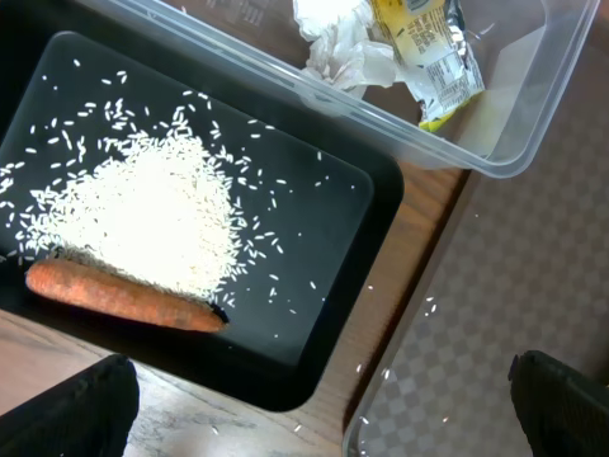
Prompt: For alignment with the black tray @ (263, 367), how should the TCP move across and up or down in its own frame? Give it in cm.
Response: Move the gripper 4.2 cm to the left and 15.3 cm down.

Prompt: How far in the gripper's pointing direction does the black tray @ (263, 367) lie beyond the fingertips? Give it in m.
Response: 0.157 m ahead.

